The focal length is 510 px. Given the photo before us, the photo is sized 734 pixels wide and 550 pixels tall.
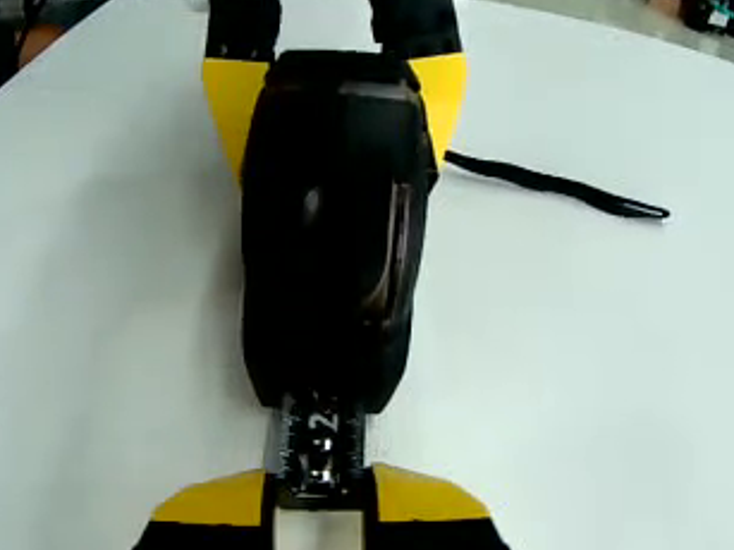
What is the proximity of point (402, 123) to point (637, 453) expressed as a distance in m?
0.13

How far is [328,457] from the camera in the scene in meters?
0.12

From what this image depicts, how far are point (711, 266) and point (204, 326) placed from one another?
0.756 feet

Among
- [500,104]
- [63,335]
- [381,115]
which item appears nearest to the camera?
[381,115]

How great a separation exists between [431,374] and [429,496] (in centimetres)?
6.9

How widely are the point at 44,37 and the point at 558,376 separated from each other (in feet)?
3.72

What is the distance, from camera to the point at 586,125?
0.28 metres

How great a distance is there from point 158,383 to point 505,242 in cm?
14.5

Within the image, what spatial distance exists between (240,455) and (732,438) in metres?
0.17

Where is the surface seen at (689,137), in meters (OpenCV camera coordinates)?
(0.231, -0.091, 0.297)

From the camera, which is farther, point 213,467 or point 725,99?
point 725,99

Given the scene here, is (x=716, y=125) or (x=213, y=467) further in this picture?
(x=716, y=125)

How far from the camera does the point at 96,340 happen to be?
0.15m

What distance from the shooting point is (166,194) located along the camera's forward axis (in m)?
0.21

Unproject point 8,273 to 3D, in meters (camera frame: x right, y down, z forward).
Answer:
(-0.145, 0.002, 0.168)

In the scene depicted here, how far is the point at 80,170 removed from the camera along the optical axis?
21.6 centimetres

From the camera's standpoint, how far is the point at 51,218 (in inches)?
7.56

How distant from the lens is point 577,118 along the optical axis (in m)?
0.29

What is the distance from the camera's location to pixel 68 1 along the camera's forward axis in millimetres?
939

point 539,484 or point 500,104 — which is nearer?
point 539,484

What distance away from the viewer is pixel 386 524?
8.5cm

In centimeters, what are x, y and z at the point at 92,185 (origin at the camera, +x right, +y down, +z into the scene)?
(-12.8, -4.0, 20.9)

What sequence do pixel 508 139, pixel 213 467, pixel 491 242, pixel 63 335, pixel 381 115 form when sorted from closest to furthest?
1. pixel 381 115
2. pixel 213 467
3. pixel 63 335
4. pixel 491 242
5. pixel 508 139
